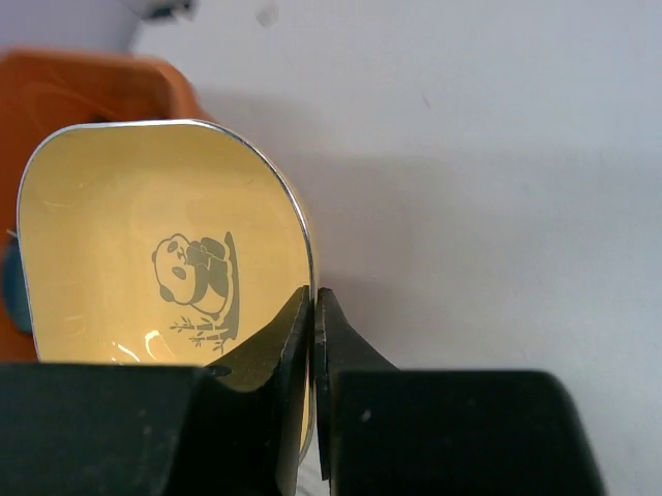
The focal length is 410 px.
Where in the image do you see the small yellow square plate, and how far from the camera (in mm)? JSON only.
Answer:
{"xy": [155, 248], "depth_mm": 192}

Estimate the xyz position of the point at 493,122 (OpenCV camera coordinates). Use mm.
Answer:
(132, -107, 326)

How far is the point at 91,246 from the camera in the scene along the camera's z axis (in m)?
0.20

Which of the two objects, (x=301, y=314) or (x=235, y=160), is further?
(x=235, y=160)

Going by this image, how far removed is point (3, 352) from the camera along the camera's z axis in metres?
0.35

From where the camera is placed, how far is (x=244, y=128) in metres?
0.46

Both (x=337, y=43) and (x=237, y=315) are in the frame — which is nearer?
(x=237, y=315)

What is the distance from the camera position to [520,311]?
28.3 cm

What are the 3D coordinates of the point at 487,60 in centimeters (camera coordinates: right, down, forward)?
(13.3, -16.5, 34.2)

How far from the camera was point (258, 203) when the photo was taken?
0.17 metres

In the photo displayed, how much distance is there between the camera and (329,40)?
0.43m

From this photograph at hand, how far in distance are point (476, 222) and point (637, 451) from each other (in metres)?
0.17

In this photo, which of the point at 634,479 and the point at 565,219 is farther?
the point at 565,219

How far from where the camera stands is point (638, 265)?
25.8 cm

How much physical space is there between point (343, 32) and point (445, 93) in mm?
146

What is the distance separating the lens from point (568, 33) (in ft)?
1.03

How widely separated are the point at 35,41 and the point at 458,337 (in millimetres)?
677

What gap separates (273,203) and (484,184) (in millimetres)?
210
